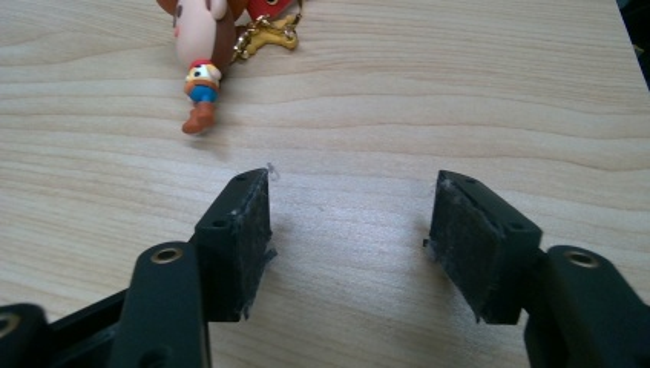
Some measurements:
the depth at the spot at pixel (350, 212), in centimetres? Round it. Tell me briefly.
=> Somewhere near 11 centimetres.
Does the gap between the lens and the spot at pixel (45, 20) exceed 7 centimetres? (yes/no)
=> Yes
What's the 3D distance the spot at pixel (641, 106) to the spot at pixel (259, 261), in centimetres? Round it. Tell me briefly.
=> Looks like 16 centimetres.
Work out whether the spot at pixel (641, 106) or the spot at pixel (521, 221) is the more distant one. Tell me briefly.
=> I think the spot at pixel (641, 106).
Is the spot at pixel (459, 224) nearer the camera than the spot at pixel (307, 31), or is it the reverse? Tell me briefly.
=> The spot at pixel (459, 224) is nearer the lens.
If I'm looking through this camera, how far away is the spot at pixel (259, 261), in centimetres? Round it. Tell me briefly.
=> 9 centimetres.
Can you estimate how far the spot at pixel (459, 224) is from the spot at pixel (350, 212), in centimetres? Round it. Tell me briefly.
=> ~4 centimetres
